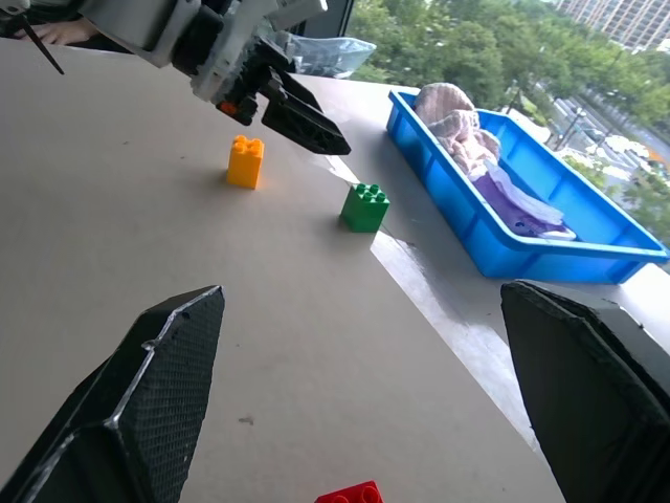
(1) Swiping on a touchscreen showing this image from the green cube located at (366, 204) straight over to the yellow cube located at (245, 161), would the swipe go left or right?
Solution: left
(2) If a strip of tape covers one side edge of the picture far enough to hide the green cube located at (366, 204) but not the yellow cube located at (245, 161), which edge is it on: right or left?
Solution: right
